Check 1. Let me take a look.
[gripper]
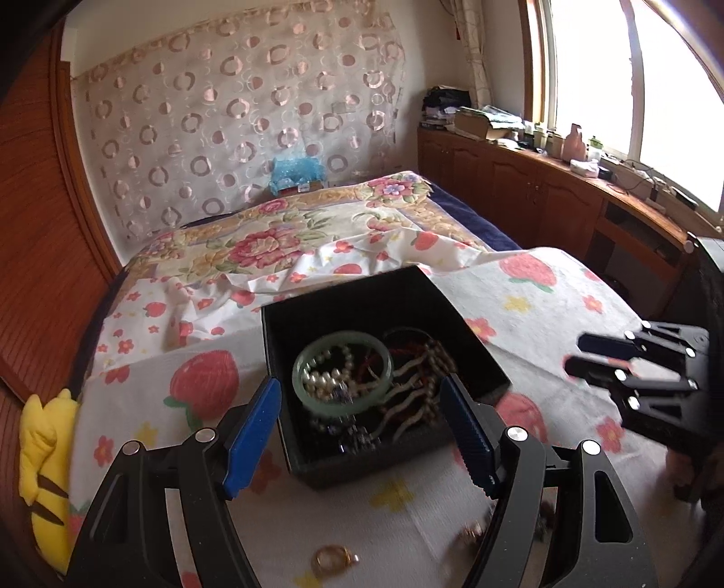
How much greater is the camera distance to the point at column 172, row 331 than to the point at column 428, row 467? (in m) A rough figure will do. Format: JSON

{"answer_m": 0.46}

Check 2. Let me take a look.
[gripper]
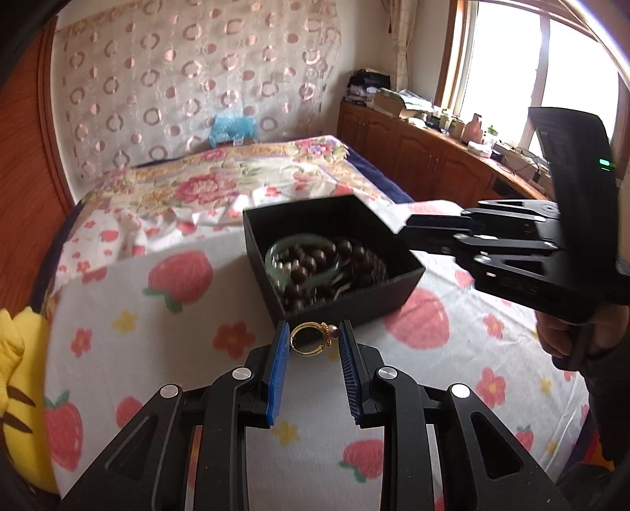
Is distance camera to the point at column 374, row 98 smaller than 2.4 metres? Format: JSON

{"answer": true}

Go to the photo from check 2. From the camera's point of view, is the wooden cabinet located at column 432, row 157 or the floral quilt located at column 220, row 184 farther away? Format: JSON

{"answer": "wooden cabinet"}

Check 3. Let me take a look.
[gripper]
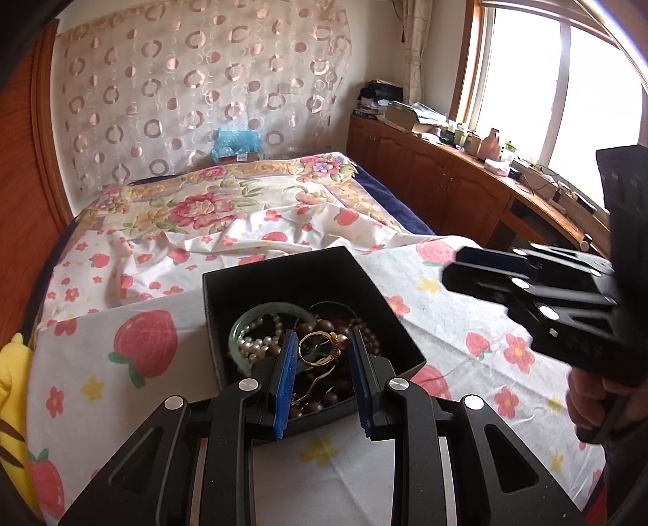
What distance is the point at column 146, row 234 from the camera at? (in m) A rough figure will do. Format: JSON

{"answer_m": 0.72}

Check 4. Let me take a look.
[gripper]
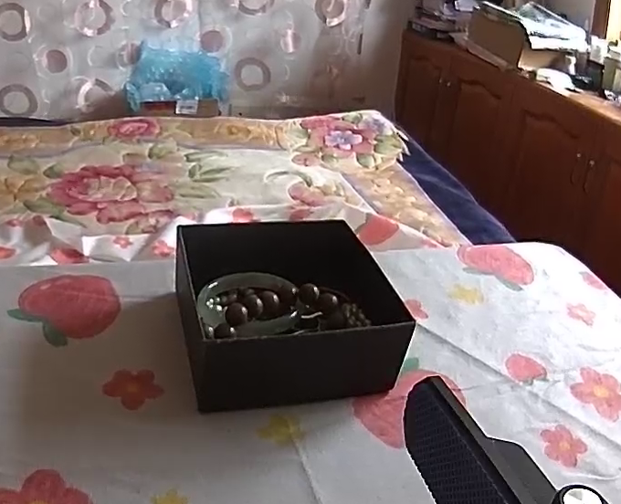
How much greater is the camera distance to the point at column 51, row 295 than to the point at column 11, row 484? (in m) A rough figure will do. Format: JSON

{"answer_m": 0.14}

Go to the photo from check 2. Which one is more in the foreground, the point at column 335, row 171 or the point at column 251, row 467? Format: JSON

{"answer": "point at column 251, row 467"}

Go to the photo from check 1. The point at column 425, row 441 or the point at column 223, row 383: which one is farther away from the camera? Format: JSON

{"answer": "point at column 223, row 383"}

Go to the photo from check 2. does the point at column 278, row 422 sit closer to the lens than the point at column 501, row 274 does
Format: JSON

{"answer": false}

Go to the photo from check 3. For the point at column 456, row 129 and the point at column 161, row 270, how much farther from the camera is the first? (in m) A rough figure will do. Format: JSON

{"answer_m": 0.76}

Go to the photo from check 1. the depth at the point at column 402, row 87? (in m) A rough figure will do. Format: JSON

{"answer_m": 1.55}

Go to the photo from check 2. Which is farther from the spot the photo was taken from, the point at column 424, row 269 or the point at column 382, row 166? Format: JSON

{"answer": "point at column 382, row 166"}

